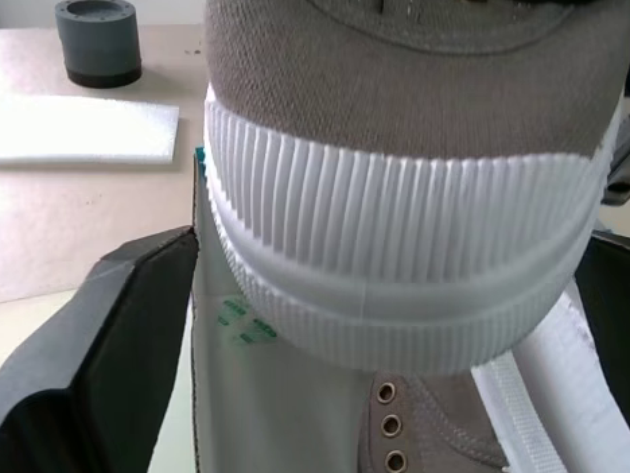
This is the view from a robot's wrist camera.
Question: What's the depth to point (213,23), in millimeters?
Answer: Looks like 80 millimeters.

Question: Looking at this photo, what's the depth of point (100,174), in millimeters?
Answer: Close to 365 millimeters.

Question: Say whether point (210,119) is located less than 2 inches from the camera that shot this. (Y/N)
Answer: N

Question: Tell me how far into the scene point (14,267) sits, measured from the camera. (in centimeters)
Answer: Somewhere near 29.3 centimeters.

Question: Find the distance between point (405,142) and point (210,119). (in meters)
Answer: That's roughly 0.034 meters.

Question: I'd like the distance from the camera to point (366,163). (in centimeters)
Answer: 7.1 centimeters.

